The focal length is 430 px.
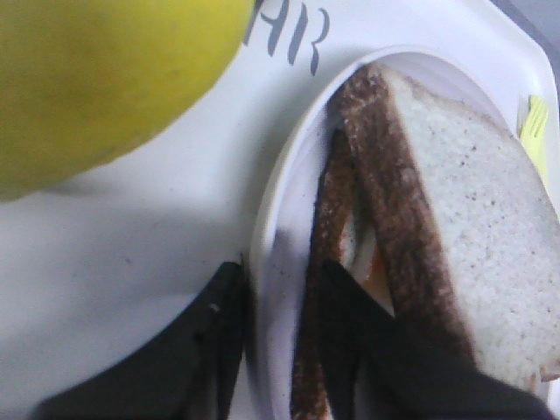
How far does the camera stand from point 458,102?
0.17 metres

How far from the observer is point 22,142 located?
64 mm

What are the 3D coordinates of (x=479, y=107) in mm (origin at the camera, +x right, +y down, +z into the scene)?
(90, -38, 197)

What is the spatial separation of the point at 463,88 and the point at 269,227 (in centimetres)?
11.8

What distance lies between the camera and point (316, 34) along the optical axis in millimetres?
173

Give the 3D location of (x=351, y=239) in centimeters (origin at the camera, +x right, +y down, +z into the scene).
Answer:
(2.3, 1.6, 14.1)

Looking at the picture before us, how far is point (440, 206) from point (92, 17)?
104mm

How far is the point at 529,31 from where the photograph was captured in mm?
344

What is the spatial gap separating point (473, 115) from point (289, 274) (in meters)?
0.10

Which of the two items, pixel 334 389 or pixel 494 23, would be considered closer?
pixel 334 389

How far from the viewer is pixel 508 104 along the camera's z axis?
28.7cm

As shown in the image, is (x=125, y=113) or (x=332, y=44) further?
(x=332, y=44)

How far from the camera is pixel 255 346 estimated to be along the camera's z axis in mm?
121

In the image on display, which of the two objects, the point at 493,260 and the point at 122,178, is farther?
the point at 493,260

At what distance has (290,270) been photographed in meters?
0.14

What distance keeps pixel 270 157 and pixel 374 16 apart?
0.10m

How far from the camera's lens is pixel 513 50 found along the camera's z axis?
293 millimetres

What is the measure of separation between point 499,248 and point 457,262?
0.108 ft

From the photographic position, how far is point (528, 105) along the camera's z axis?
0.994 ft

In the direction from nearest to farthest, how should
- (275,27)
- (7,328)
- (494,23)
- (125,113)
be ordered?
(125,113), (7,328), (275,27), (494,23)

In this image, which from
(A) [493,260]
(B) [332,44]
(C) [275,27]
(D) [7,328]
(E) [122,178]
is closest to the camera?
(D) [7,328]

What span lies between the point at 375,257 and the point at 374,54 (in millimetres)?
72

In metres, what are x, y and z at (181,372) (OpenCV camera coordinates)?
(-0.015, 0.028, 0.067)
